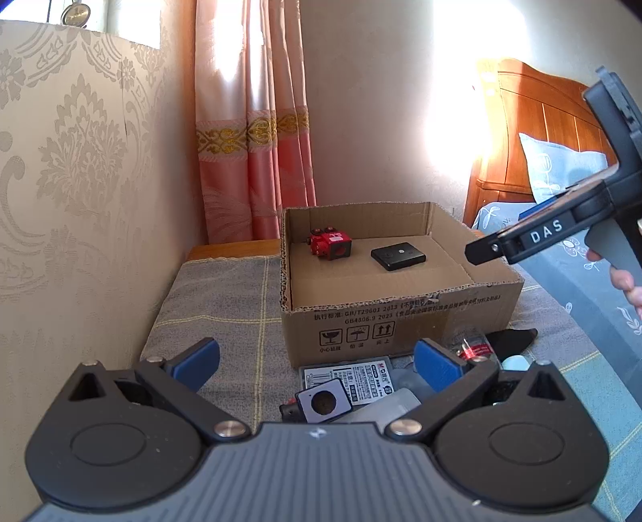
1. Let me check the distance from the surface at (360, 348) to the surface at (408, 140). (in inches) No need to be exact.
41
2. Give me the range from the camera to the surface at (328, 302). (in inches) No need to be exact.
13
3. Given 20 inches, is the surface at (440, 154) nearer the camera than that? Write 1 for yes and 0 for no.
0
4. How far does the camera sit from the surface at (440, 268)? (in inches) No need to be exact.
16
5. For the log: distance between the surface at (328, 302) and the surface at (440, 268)? (in inches) No need to be exact.
7
6. Find which of the surface at (60, 302) and the surface at (356, 160) lies farther from the camera.
surface at (356, 160)
